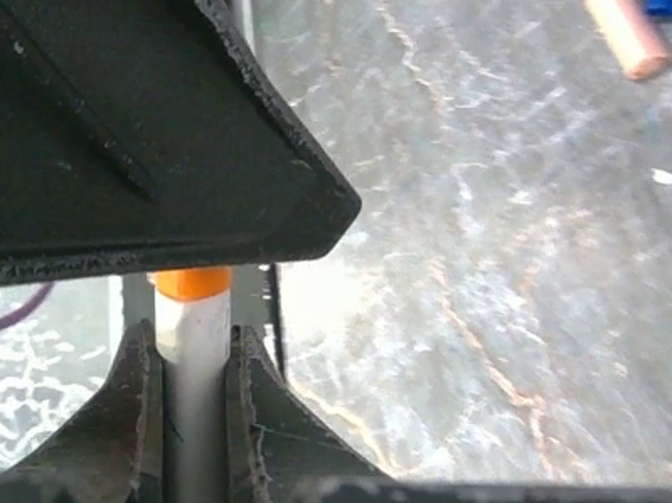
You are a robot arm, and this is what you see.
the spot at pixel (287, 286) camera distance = 32.9 cm
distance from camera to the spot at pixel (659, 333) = 23.1 cm
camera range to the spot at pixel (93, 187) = 9.1 cm
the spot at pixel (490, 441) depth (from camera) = 26.0 cm
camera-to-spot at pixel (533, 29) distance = 26.6 cm
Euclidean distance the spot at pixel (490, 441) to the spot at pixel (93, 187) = 20.2 cm
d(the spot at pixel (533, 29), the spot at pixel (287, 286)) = 14.3 cm
